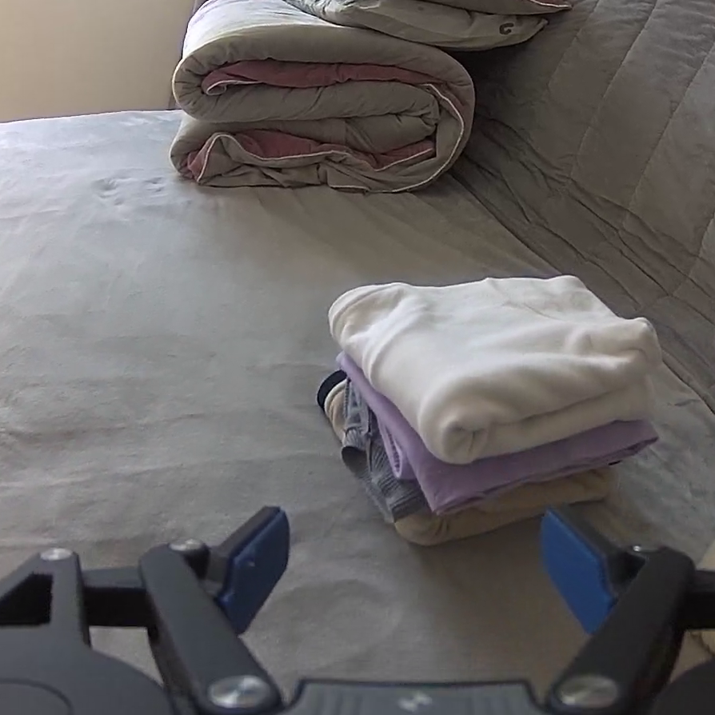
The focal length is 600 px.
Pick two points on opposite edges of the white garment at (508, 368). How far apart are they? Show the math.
Real size ≈ 18.6 cm
Endpoints: (366, 376), (660, 361)
Apparent size = sqrt((660 - 366)^2 + (376 - 361)^2) = 294 px
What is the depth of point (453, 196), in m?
0.961
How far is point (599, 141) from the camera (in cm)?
79.5
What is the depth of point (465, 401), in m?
0.311
